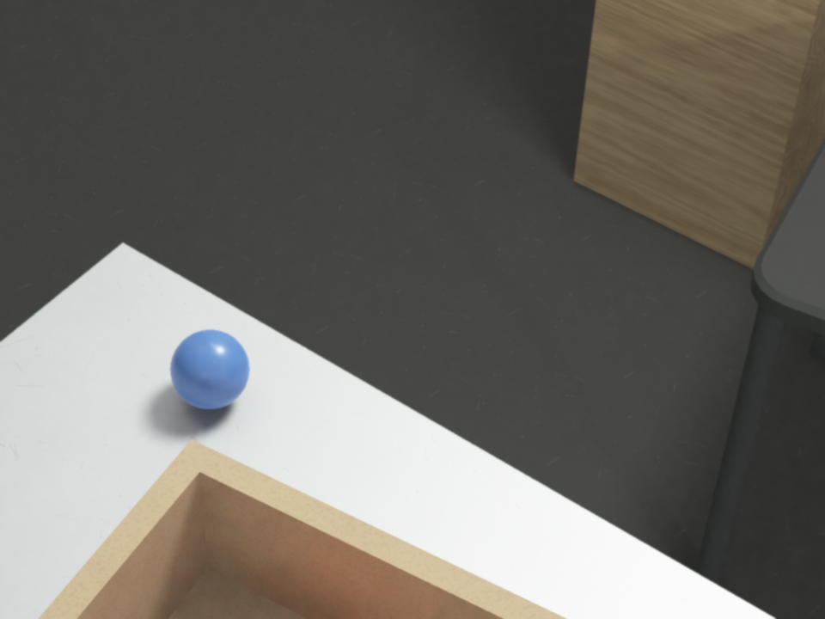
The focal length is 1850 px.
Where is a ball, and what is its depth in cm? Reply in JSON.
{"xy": [210, 369], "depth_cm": 90.5}
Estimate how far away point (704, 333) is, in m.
2.233
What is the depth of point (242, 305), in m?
2.242
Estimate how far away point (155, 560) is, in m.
0.804
